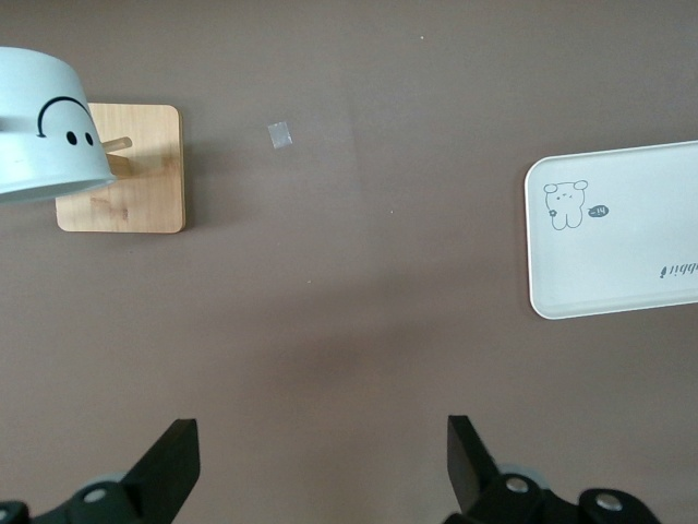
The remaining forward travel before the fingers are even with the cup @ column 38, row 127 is 12.0 centimeters.
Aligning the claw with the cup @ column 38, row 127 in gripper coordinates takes 19.4 centimeters to the left and 14.3 centimeters up.
